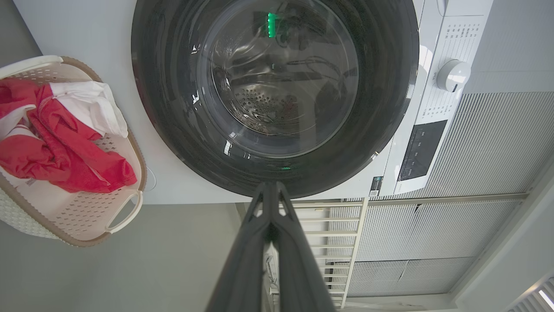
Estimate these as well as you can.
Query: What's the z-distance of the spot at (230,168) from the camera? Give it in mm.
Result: 493 millimetres
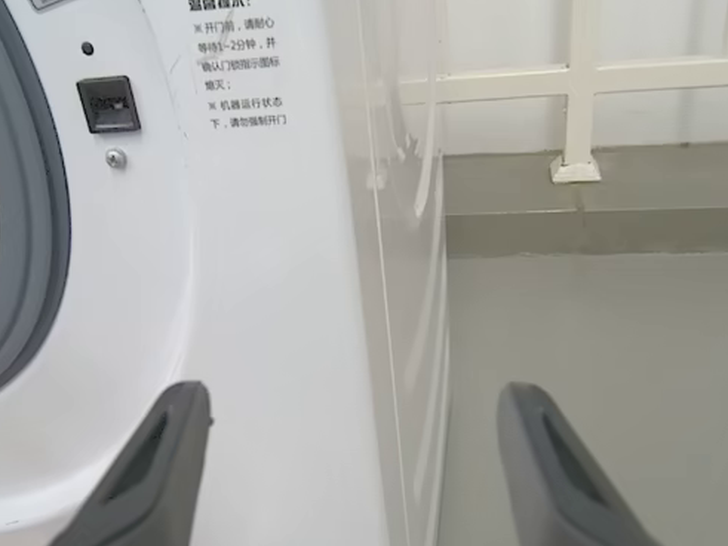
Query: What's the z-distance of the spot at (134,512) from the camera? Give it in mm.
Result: 80 millimetres
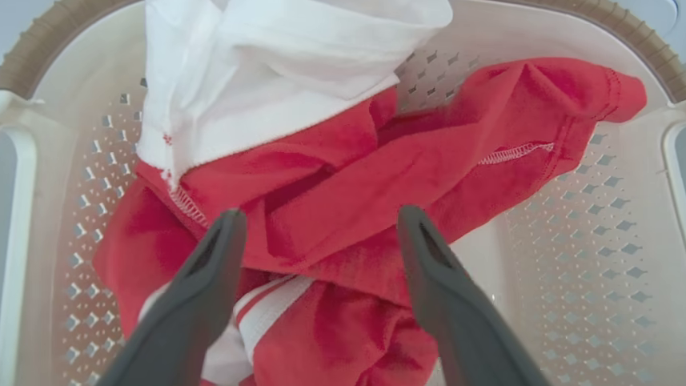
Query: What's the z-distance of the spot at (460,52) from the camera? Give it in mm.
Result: 212 millimetres
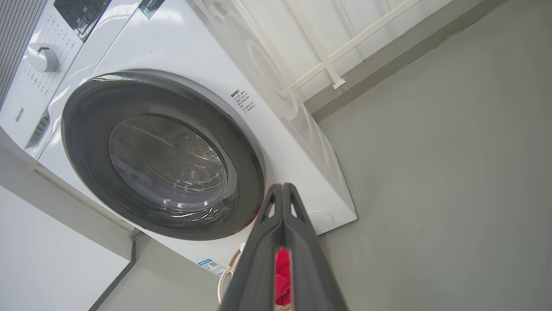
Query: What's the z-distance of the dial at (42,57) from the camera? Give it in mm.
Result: 406 millimetres
